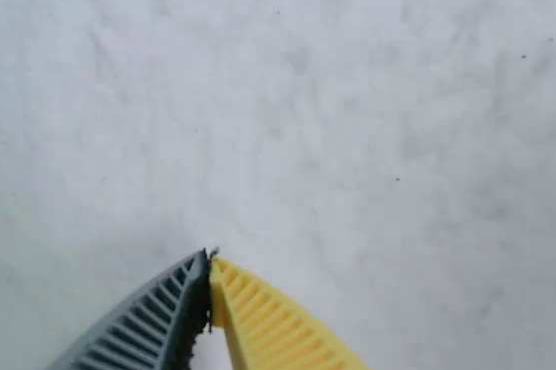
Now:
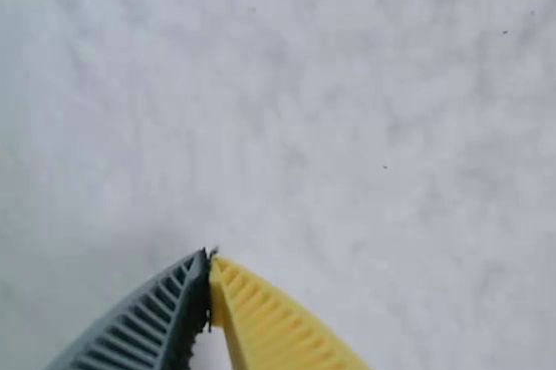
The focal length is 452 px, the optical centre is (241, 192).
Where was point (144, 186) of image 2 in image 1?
[155, 179]
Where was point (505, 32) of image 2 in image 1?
[523, 57]
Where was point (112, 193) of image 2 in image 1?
[123, 184]
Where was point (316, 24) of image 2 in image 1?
[339, 33]
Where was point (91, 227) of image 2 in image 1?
[100, 217]
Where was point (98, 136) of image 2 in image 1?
[113, 127]
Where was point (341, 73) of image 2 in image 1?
[360, 84]
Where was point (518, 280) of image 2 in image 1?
[518, 301]
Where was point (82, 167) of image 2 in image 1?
[95, 156]
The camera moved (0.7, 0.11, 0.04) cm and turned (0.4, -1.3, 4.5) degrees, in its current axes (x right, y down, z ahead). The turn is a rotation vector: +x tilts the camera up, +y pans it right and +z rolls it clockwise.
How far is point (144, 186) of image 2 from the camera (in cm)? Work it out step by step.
In image 1: (155, 179)
Lens distortion: small
With the camera's turn undone = (155, 179) rotated by (-0.4, 1.3, -4.5) degrees = (165, 189)
Parallax in x = 165 - 144 = 21 px
Pixels from centre = 165 - 241 = -76 px
Depth = (focal length * move right - pixels from centre * move ahead) / parallax = (452 * 0.7 - (-76) * 0.04) / 21 = (316.4 - (-3.04)) / 21 = 319.44 / 21 = 15.2 cm
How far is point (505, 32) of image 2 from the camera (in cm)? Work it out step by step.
In image 1: (523, 57)
Lens distortion: small
With the camera's turn undone = (523, 57) rotated by (-0.4, 1.3, -4.5) degrees = (525, 36)
Parallax in x = 525 - 505 = 20 px
Pixels from centre = 525 - 241 = 284 px
Depth = (focal length * move right - pixels from centre * move ahead) / parallax = (452 * 0.7 - 284 * 0.04) / 20 = (316.4 - 11.36) / 20 = 305.04 / 20 = 15.3 cm
